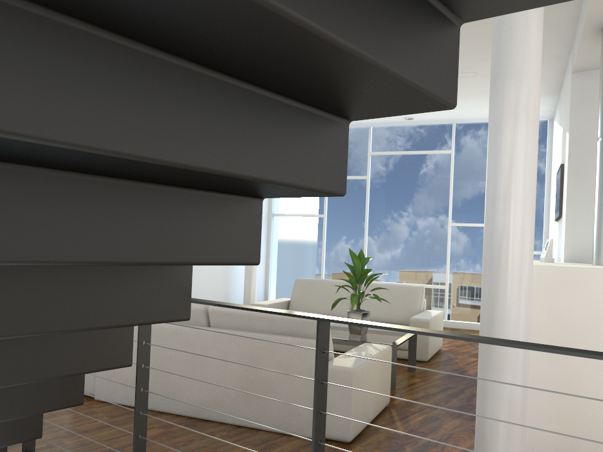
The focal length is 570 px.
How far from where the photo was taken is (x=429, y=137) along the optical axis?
274 inches

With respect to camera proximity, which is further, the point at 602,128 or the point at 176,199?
the point at 602,128

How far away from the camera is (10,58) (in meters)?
0.68

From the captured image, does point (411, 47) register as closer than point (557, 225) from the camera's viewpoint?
Yes

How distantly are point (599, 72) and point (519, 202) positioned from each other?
291 centimetres

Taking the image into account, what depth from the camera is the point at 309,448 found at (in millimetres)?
2464

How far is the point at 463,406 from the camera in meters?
3.27

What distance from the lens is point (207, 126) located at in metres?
0.94

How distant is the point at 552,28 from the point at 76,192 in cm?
376

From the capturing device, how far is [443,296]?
680cm

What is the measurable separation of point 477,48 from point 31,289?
391cm

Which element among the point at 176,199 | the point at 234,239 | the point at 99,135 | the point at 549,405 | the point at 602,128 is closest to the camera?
the point at 99,135

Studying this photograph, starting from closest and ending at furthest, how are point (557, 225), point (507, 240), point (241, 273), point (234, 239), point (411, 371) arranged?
point (234, 239), point (507, 240), point (411, 371), point (557, 225), point (241, 273)

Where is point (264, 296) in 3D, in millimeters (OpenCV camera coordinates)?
(-495, 935, 7531)

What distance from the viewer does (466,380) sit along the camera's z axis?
156 inches

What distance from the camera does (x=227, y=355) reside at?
9.04 feet

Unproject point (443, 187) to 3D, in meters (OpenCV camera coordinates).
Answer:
(1.68, -0.46, 6.86)

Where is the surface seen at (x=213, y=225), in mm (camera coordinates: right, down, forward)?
(-198, -2, 1288)

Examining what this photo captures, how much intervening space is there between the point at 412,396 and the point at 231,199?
2.51m

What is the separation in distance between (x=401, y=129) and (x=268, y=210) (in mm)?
1988

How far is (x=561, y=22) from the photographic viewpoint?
3.79 meters

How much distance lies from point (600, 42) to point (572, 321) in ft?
6.88

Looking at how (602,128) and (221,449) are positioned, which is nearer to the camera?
(221,449)
